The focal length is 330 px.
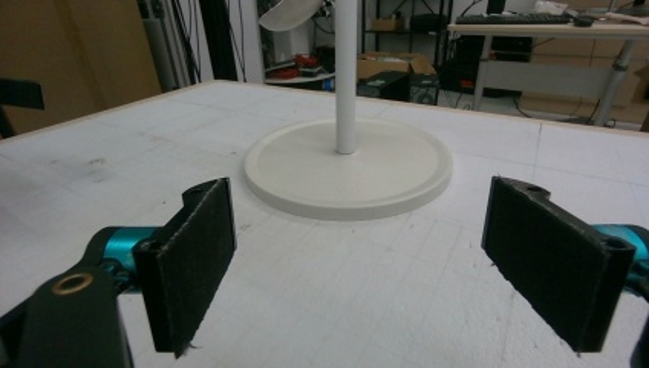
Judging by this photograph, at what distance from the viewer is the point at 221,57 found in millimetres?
1423

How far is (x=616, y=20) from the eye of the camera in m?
1.27

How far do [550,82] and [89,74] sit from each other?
90.75 inches

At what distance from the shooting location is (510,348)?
163 millimetres

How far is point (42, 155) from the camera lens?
401 mm

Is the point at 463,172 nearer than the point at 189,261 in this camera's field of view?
No

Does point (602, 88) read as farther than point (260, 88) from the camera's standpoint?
Yes

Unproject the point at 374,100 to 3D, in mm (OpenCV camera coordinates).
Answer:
(81, -134, 537)

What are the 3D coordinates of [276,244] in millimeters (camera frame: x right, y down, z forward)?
(-34, 44, 238)

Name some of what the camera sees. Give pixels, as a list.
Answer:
- ladle bowl [290, 13]

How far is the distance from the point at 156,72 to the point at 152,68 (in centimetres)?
7.8

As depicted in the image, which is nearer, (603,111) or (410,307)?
(410,307)

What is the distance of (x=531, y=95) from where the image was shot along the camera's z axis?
2.47 m

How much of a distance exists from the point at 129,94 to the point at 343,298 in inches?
78.69

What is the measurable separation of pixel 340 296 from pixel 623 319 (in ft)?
0.49

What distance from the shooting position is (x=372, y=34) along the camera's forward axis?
3445mm

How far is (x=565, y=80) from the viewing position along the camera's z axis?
5.394 feet

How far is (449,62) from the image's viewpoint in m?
2.69
